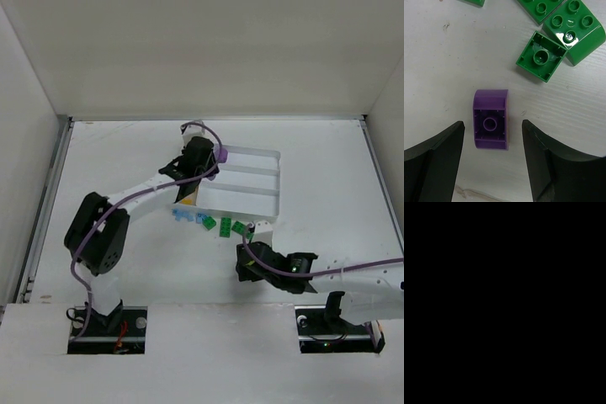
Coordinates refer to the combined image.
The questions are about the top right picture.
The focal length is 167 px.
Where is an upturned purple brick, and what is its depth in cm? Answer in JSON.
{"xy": [490, 119], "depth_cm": 15.9}
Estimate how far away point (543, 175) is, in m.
0.078
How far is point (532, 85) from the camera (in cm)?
16.5
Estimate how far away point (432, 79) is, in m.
0.183
